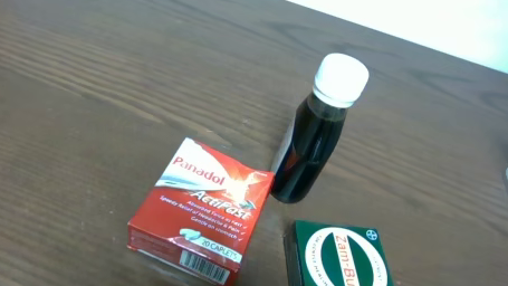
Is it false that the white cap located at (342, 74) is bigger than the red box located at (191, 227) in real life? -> Yes.
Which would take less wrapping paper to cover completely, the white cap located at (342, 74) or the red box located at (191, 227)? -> The white cap.
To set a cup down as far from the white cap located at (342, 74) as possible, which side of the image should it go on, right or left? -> Left.
